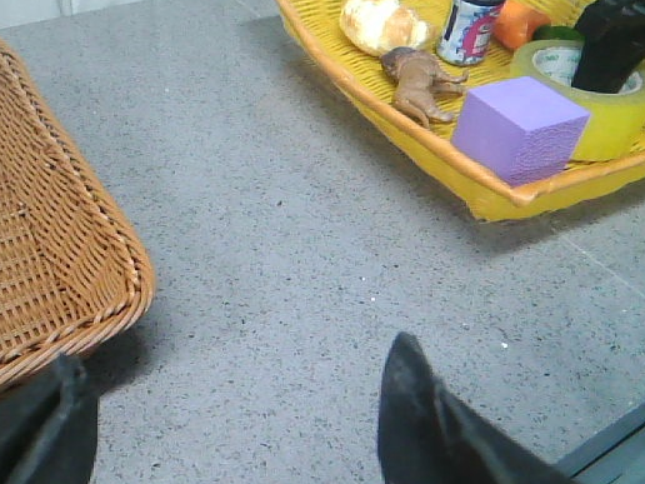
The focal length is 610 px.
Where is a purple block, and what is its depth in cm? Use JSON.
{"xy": [518, 128], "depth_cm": 40.0}
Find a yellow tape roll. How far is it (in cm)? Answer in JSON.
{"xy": [620, 114], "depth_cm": 46.2}
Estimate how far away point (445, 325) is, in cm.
37.3
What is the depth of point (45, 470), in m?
0.087
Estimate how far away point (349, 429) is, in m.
0.323
